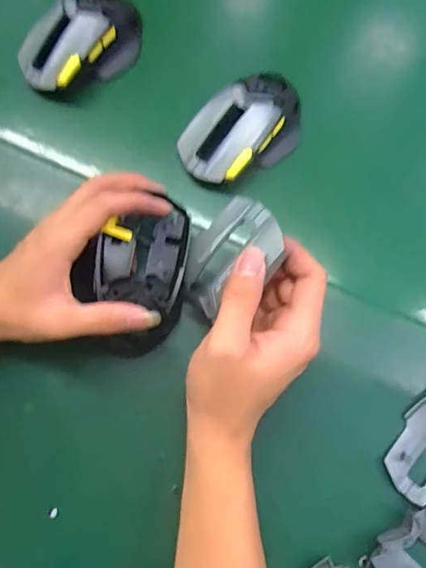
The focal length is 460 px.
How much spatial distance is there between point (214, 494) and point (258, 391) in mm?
71

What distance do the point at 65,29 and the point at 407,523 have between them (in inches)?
17.57

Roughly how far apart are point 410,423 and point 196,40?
80.0 cm

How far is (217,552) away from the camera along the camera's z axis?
280 millimetres

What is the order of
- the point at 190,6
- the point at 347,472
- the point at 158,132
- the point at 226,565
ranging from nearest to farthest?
1. the point at 226,565
2. the point at 347,472
3. the point at 158,132
4. the point at 190,6

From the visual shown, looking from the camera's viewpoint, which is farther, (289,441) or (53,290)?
(289,441)

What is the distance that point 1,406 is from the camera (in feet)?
1.10

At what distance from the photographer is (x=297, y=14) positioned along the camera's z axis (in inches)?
36.07

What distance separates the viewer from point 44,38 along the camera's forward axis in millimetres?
380

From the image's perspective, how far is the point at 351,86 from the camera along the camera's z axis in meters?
1.20

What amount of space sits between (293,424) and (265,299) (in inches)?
3.75

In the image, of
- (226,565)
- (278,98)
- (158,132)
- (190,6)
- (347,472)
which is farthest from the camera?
(190,6)

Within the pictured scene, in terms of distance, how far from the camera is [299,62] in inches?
42.99

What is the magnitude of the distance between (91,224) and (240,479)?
0.606 feet

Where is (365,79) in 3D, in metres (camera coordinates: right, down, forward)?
(0.387, -0.517, 1.163)

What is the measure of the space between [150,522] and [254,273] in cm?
19.5

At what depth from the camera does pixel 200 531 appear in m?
0.28

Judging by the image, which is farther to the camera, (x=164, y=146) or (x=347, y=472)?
(x=164, y=146)

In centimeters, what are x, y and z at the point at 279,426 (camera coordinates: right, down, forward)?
(4.8, 10.2, 33.3)

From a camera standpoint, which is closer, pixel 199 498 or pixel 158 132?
pixel 199 498

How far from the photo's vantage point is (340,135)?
1369 mm

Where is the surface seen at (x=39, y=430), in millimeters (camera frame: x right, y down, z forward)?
(-127, 106, 336)

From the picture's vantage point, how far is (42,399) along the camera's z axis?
33.7cm
